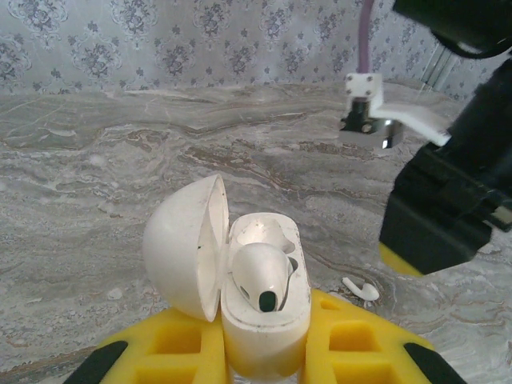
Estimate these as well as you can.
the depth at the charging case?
around 6.3 cm
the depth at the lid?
around 6.5 cm
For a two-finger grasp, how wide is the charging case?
around 4.4 cm
